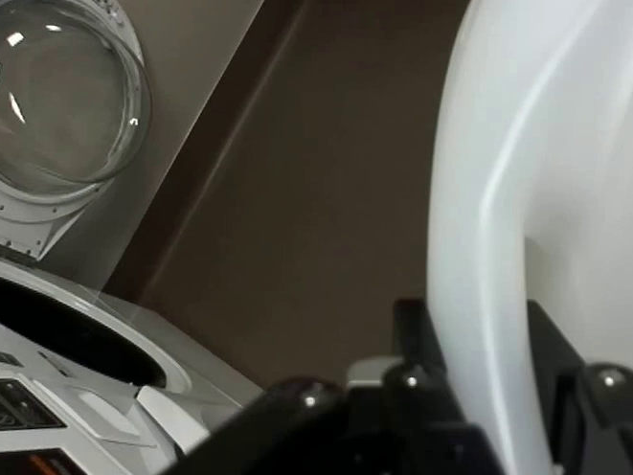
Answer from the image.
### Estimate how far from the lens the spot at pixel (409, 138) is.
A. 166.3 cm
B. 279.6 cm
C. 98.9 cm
A

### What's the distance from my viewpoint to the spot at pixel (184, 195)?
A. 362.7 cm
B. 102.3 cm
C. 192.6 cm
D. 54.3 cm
C

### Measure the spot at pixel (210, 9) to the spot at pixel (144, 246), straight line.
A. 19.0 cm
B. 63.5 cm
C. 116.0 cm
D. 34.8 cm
B

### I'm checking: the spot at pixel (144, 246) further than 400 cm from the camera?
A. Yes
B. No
B

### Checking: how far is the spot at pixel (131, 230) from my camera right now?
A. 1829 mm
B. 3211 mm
A

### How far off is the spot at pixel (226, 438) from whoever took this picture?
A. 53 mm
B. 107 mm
B

